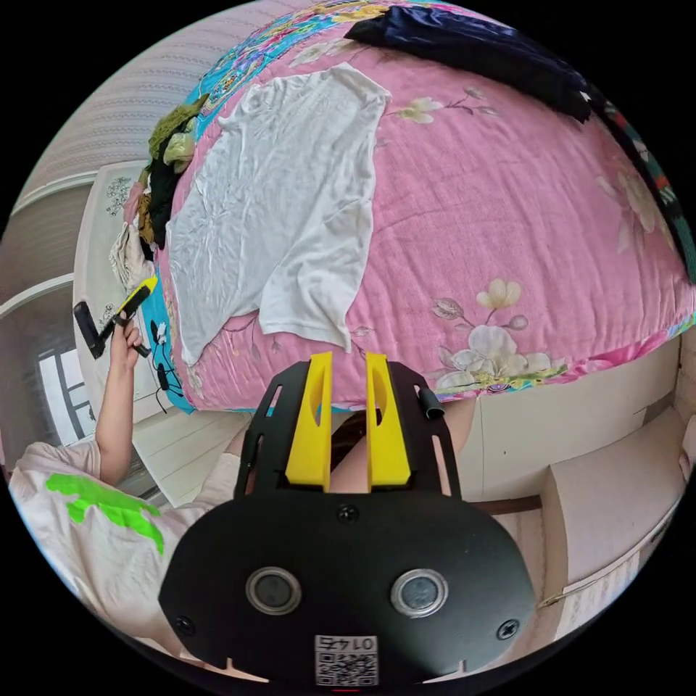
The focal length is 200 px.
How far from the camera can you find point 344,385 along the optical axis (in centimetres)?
30.2

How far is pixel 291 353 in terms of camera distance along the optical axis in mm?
325

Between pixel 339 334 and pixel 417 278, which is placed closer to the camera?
pixel 417 278

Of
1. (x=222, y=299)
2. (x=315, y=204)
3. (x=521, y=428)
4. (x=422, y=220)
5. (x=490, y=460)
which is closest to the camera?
(x=422, y=220)

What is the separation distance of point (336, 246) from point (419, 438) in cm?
23.7

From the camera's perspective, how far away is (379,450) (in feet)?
0.22

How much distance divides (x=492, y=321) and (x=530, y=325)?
0.04 meters

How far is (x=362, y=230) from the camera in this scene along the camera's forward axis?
210 mm

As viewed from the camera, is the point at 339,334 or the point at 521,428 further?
the point at 521,428

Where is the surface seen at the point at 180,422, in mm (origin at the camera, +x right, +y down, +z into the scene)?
(-1200, 475, 1107)

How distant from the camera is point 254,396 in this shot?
0.44 metres

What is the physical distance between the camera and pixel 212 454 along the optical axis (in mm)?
1257

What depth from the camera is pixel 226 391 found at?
0.50 metres

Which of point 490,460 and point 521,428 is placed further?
point 490,460

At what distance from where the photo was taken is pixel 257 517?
41 millimetres

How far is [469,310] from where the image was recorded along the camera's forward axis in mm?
187

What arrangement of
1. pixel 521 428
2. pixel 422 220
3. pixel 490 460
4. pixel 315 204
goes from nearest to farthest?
pixel 422 220 → pixel 315 204 → pixel 521 428 → pixel 490 460

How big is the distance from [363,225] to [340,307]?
0.10 meters

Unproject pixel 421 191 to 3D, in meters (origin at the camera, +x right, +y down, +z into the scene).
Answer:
(0.078, -0.174, 0.167)

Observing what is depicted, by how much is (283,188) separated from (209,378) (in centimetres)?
53.8

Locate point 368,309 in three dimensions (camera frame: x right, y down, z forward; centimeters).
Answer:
(2.5, -5.6, 24.5)

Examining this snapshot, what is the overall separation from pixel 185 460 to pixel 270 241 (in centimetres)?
161.2

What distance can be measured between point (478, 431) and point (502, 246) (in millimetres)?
929
